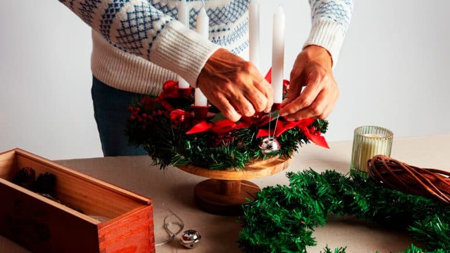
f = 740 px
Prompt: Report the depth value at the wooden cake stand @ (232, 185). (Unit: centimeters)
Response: Somewhere near 136.0 centimeters.

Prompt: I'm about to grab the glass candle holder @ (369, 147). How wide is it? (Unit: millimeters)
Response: It's about 83 millimeters across.

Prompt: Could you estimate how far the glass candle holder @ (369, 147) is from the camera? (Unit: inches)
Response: The camera is 57.9 inches from the glass candle holder @ (369, 147).

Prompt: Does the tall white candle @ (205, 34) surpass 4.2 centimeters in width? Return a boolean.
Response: False

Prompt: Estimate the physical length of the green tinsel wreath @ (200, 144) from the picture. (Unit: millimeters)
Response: It's 342 millimeters long.

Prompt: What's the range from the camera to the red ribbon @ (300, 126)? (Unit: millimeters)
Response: Around 1316 millimeters.

